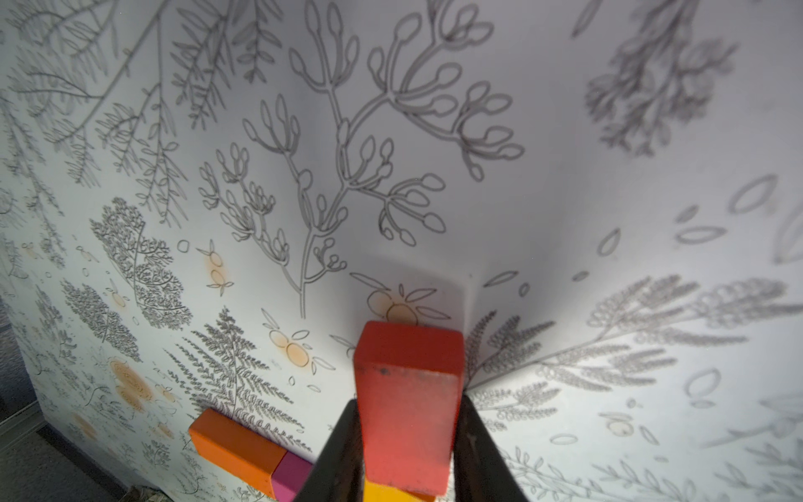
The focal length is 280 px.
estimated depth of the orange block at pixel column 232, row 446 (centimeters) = 15.8
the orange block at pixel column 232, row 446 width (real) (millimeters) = 27
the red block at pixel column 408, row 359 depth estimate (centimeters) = 7.5
